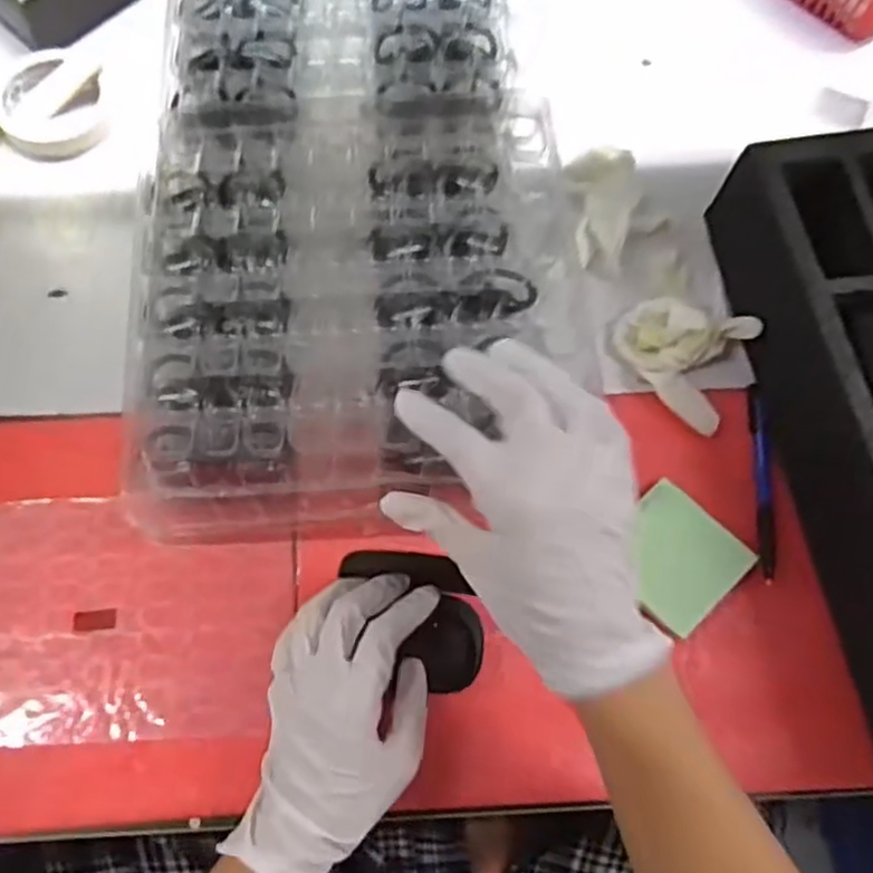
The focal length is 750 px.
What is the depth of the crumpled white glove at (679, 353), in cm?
51.3
